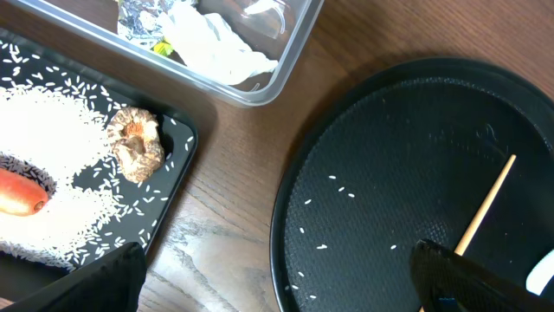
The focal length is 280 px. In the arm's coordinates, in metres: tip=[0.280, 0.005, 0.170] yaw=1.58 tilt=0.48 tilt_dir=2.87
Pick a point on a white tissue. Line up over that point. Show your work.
White tissue: at (216, 55)
Spot straight below the gripper: (251, 192)
Error right in the image ≈ -0.033 m
Error up in the image ≈ 0.122 m
Image right, in the arm's axes = (cos(yaw), sin(yaw)) = (cos(1.58), sin(1.58)) = (-0.009, 1.000)
Image up, in the arm's axes = (-sin(yaw), cos(yaw)) = (-1.000, -0.009)
Move = error right × image right + error up × image up = -0.033 × (-0.009, 1.000) + 0.122 × (-1.000, -0.009) = (-0.122, -0.034) m
Target = tip + move = (0.280, 0.005) + (-0.122, -0.034) = (0.158, -0.029) m
Distance to move = √((-0.122)² + (-0.034)²) = 0.127 m
Lined up already (within 0.02 m)? 0.127 ≥ 0.02, so no
